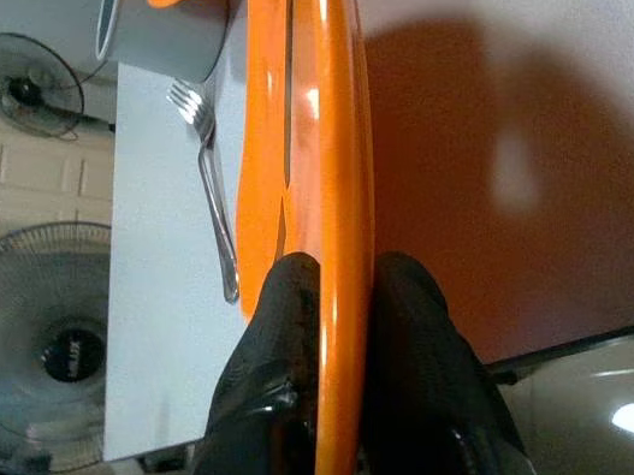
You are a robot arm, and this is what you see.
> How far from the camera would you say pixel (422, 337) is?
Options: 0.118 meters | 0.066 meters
0.066 meters
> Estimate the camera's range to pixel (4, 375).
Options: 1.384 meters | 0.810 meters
0.810 meters
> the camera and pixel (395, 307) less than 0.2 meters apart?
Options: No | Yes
Yes
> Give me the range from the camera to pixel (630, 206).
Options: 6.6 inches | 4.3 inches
4.3 inches
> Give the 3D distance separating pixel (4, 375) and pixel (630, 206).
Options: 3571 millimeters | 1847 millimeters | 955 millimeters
955 millimeters
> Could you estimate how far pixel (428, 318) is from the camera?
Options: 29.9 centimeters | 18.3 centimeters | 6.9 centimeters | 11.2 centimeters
6.9 centimeters
